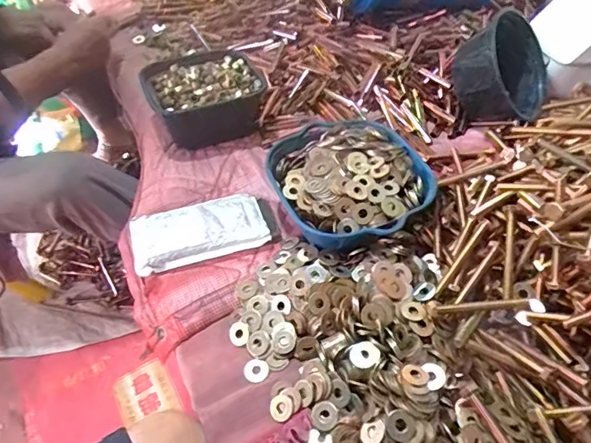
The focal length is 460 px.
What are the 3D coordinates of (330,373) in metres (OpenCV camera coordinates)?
(0.034, 0.146, 0.446)

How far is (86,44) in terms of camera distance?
0.87m

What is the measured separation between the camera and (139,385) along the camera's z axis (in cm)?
93.8

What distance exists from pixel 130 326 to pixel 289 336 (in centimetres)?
64.9

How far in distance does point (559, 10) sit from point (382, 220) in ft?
1.84

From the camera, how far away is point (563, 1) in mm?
779

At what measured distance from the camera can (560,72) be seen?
731 mm

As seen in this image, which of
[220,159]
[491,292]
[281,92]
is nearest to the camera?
[491,292]

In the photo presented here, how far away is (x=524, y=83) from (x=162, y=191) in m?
0.58

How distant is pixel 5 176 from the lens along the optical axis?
0.73m

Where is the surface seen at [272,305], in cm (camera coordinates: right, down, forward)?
(-2.5, 9.3, 51.6)

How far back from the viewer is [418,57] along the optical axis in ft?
2.51

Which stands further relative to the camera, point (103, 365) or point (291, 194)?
point (103, 365)

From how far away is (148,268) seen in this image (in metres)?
0.54

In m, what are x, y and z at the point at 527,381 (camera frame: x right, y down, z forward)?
(0.222, 0.153, 0.443)

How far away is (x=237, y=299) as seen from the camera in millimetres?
534

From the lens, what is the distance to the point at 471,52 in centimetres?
69.0

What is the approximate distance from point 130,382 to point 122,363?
4.9cm

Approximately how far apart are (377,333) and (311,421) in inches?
4.09

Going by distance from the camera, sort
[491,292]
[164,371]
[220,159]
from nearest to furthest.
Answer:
1. [491,292]
2. [220,159]
3. [164,371]

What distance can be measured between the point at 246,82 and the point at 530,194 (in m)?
0.42

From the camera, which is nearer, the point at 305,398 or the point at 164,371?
the point at 305,398

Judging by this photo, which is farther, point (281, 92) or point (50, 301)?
point (50, 301)
